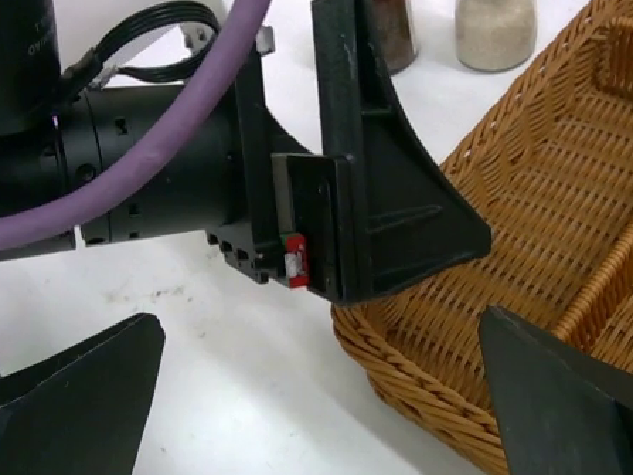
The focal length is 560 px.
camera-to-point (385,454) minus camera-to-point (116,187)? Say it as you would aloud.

Six inches

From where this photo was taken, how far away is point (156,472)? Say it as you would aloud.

Thirteen inches

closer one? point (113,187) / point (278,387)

Point (113,187)

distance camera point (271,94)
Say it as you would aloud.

Nineteen inches

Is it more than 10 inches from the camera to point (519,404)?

No

